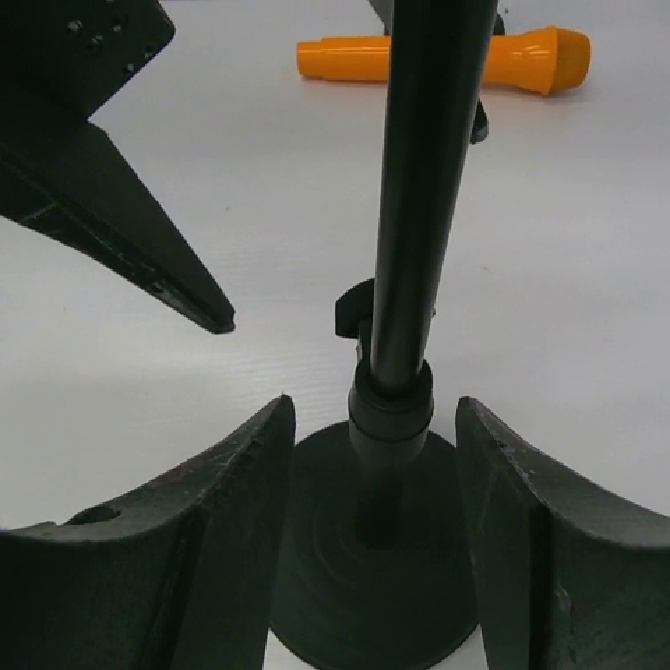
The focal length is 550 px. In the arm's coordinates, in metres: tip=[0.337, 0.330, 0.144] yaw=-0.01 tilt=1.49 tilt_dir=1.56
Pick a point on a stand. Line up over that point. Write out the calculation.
Stand: pixel (373, 593)
Where the gripper would land: (377, 413)
Gap right in the picture ~ 0.003 m
Gap up in the picture ~ -0.025 m
Picture right, in the arm's axes = (cos(yaw), sin(yaw)) = (cos(-0.01), sin(-0.01)) = (1.000, -0.010)
Picture up, in the arm's axes = (-sin(yaw), cos(yaw)) = (0.010, 1.000)
Move = gap right * picture right + gap up * picture up = 0.003 * (1.000, -0.010) + (-0.025) * (0.010, 1.000) = (0.003, -0.025) m
New position = tip + move = (0.337, 0.330) + (0.003, -0.025) = (0.340, 0.305) m
Distance to move = sqrt(0.003**2 + (-0.025)**2) = 0.025 m
Already lined up (within 0.02 m)? 0.025 >= 0.02, so no
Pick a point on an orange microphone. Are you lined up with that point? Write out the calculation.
Orange microphone: pixel (545, 62)
Where the gripper would land: (377, 413)
Gap right in the picture ~ 0.128 m
Gap up in the picture ~ 0.348 m
Picture right, in the arm's axes = (cos(yaw), sin(yaw)) = (cos(-0.01), sin(-0.01)) = (1.000, -0.010)
Picture up, in the arm's axes = (-sin(yaw), cos(yaw)) = (0.010, 1.000)
Move = gap right * picture right + gap up * picture up = 0.128 * (1.000, -0.010) + 0.348 * (0.010, 1.000) = (0.131, 0.347) m
New position = tip + move = (0.337, 0.330) + (0.131, 0.347) = (0.468, 0.677) m
Distance to move = sqrt(0.131**2 + 0.347**2) = 0.371 m
Lined up (within 0.02 m)? 0.371 >= 0.02, so no
